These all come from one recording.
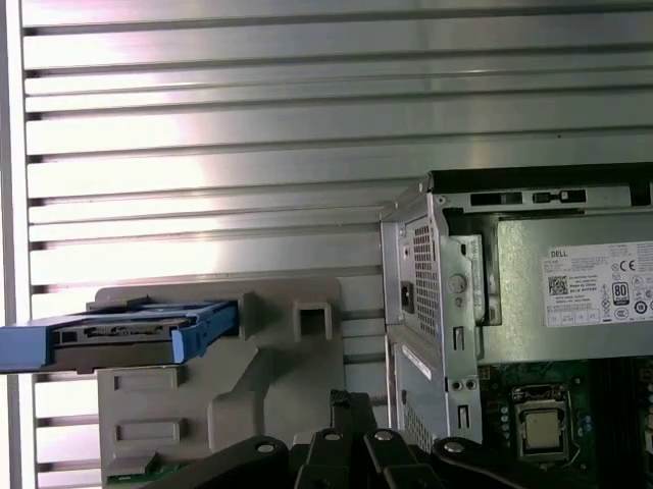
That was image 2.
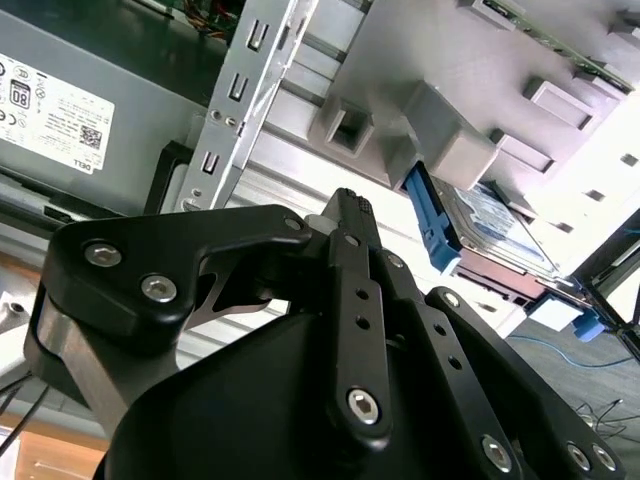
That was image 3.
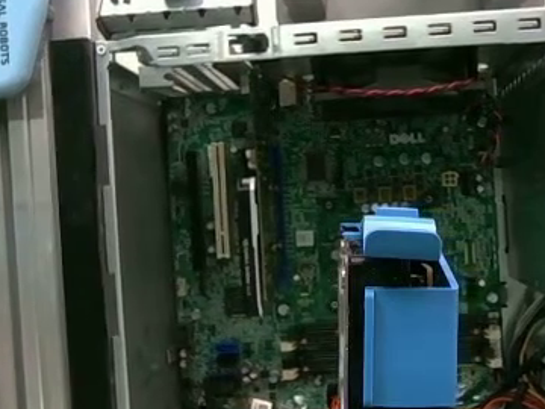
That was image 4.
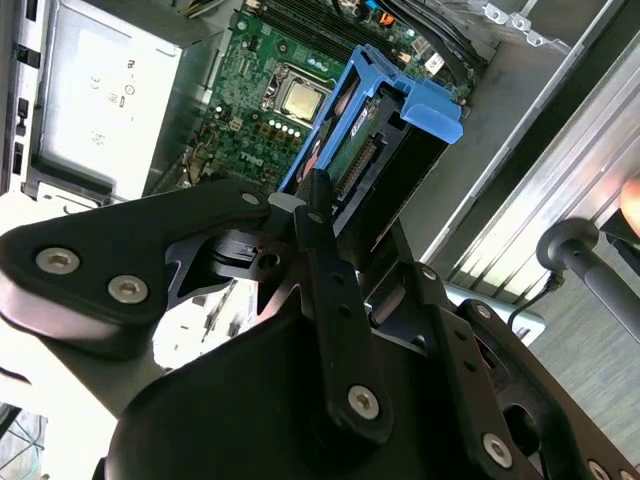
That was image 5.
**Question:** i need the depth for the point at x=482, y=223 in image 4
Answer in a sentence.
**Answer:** That's 0.430 metres.

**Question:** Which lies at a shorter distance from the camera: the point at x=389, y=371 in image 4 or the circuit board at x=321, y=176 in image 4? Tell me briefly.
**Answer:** the point at x=389, y=371 in image 4

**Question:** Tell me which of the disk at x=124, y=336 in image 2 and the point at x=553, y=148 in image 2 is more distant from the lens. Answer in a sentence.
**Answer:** The farther one is the point at x=553, y=148 in image 2.

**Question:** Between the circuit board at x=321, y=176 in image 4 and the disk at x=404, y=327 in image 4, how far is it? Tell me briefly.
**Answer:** Somewhere around 0.330 metres.

